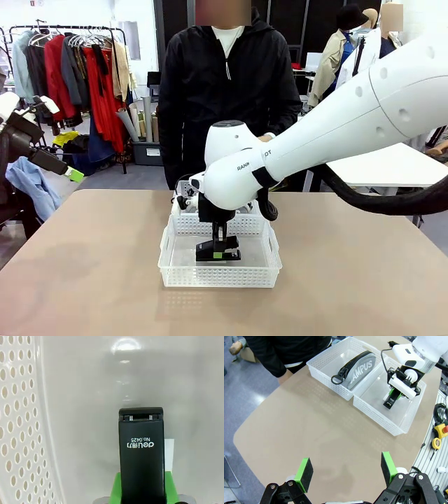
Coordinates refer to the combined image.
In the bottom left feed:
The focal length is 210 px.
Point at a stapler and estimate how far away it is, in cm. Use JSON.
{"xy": [141, 480], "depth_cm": 11.9}
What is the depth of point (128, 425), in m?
0.120
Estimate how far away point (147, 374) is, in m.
0.163
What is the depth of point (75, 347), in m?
0.155
